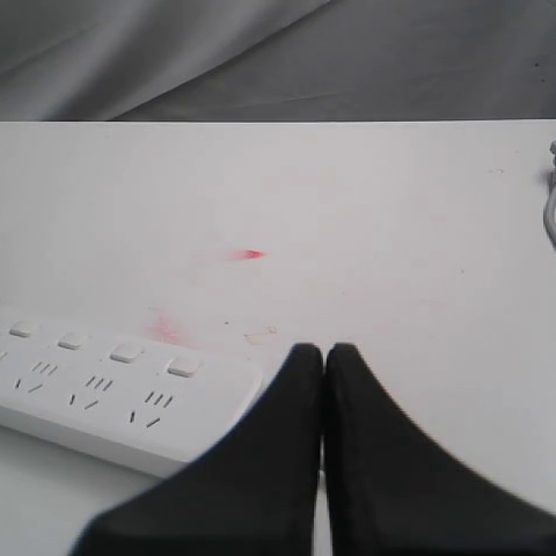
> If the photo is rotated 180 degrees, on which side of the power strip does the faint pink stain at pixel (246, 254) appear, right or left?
left
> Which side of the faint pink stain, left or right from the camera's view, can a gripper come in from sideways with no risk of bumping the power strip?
right
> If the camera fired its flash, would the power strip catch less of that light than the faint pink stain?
no
